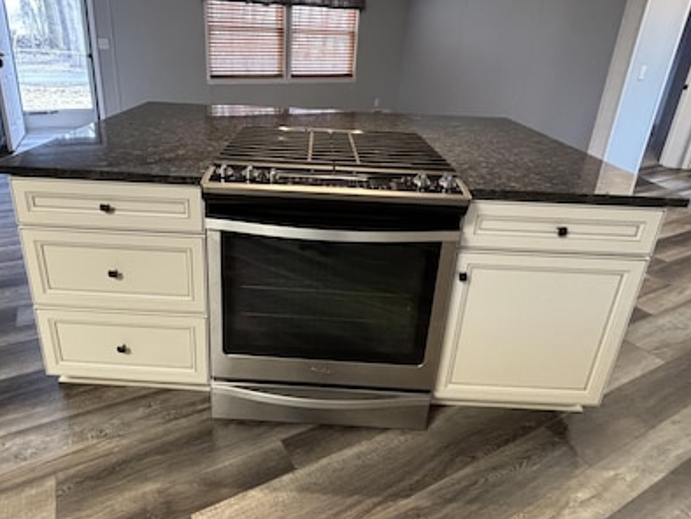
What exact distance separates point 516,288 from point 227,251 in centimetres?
94

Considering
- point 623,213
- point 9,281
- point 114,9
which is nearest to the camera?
point 623,213

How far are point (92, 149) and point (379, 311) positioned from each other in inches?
43.9

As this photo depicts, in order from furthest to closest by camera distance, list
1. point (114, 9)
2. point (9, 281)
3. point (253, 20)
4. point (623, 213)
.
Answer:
point (253, 20) → point (114, 9) → point (9, 281) → point (623, 213)

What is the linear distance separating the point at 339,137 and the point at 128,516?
140 cm

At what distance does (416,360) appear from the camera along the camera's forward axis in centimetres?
157

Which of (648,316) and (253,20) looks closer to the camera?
(648,316)

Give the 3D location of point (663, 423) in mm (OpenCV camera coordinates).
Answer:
(1153, 578, 1847)

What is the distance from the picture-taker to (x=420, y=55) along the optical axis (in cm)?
636

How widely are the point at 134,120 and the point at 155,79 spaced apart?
4045 mm

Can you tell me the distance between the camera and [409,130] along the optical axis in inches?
76.9

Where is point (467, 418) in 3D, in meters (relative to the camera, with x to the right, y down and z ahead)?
(0.44, 0.57, 1.79)

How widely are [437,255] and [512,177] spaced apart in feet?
1.15

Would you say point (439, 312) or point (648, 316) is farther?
point (648, 316)

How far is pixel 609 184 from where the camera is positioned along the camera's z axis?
1.42m

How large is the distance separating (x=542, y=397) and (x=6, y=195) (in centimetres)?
380

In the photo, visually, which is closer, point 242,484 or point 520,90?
point 242,484

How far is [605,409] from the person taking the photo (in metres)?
1.88

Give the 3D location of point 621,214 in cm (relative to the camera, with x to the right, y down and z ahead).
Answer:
(81, -15, 140)

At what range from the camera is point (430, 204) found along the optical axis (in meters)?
1.27

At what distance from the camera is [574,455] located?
1.69 metres

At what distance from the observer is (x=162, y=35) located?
500cm

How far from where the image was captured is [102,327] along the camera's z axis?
1.52m
